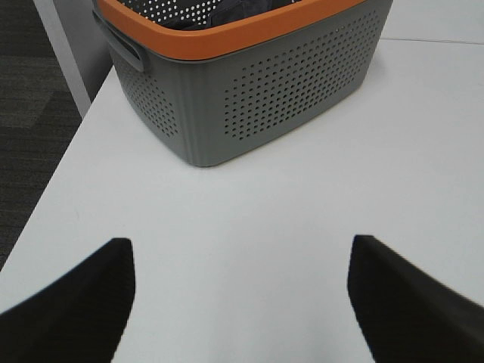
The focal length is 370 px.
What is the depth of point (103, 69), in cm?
63.5
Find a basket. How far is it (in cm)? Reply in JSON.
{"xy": [217, 91], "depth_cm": 37.9}
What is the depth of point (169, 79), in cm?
36.9
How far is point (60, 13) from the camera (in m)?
0.513
